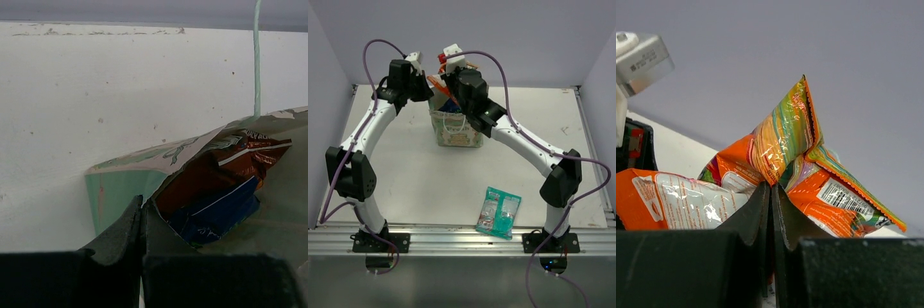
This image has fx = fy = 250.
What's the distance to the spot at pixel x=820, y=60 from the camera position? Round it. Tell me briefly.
40 cm or so.
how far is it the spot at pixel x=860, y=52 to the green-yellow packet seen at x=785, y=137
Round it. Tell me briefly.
Around 30 cm, point to point.
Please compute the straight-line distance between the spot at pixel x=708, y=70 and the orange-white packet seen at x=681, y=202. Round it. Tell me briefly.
Just about 41 cm.
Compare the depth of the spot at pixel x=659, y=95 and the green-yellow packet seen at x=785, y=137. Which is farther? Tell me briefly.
The spot at pixel x=659, y=95, it's more distant.
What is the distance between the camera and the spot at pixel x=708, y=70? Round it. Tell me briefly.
50 cm.
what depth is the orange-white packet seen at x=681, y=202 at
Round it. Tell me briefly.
14 cm, roughly.
